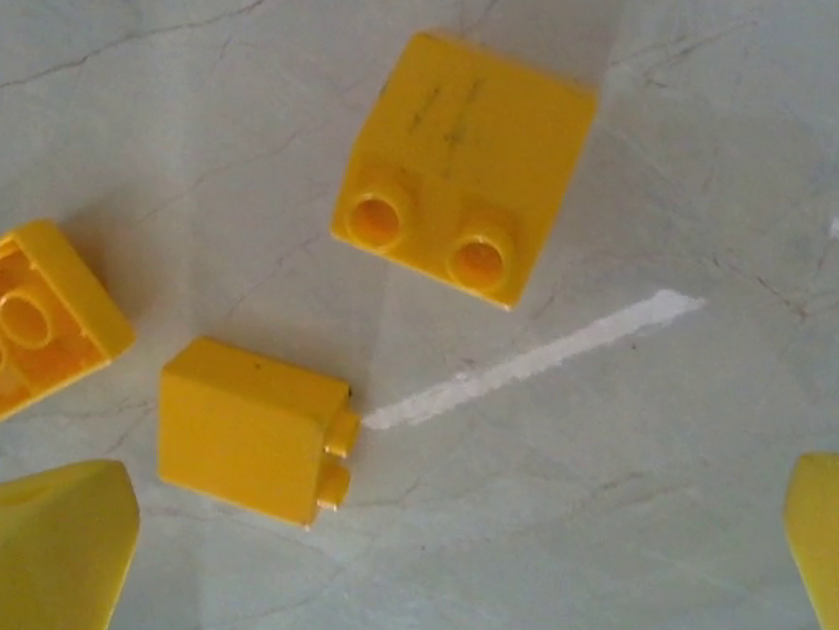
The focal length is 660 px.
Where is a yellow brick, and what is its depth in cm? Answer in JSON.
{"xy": [20, 321], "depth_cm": 13.4}
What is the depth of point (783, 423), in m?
0.128
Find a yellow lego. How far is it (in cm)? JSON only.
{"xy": [467, 147], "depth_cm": 9.9}
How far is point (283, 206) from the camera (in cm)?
13.5
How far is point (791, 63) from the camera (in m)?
0.105
